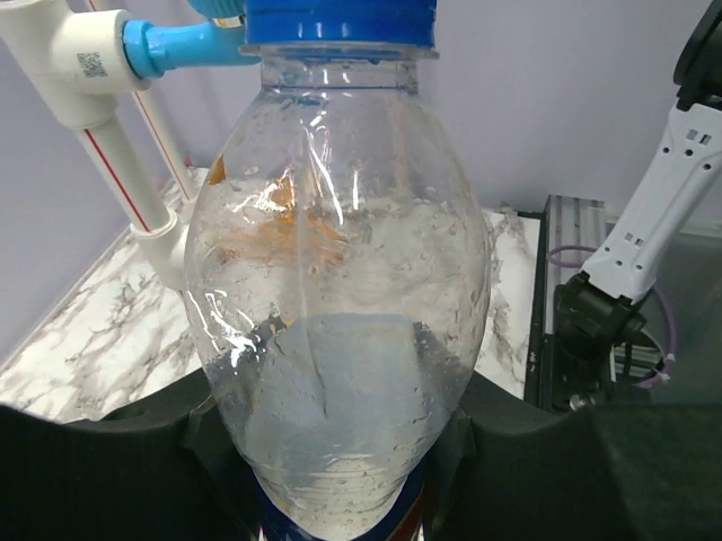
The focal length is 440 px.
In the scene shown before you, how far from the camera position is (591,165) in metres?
0.725

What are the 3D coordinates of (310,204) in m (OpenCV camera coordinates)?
(-0.009, -0.012, 0.074)

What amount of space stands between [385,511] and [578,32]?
2.258 ft

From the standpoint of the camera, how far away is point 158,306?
2.263 ft

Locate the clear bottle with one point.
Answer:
(339, 338)

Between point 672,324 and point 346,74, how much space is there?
2.284ft

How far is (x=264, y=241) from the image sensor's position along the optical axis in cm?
7.6

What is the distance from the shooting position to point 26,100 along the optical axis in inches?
24.31

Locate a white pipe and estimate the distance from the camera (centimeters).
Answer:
(68,68), 21.6 centimeters

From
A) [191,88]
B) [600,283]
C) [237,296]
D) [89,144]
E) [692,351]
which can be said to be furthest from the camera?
[191,88]

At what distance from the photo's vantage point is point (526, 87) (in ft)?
2.168

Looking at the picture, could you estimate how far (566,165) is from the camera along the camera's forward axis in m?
0.737

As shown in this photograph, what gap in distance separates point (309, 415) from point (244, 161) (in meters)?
0.047

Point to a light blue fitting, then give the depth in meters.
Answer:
(168, 45), 0.217 meters

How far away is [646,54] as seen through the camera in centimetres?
58.6

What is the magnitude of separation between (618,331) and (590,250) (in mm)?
245

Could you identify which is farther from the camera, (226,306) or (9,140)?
(9,140)

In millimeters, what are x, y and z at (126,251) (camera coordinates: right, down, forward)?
(-419, -42, 773)

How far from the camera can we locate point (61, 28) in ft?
0.689

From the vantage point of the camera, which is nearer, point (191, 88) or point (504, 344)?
point (504, 344)
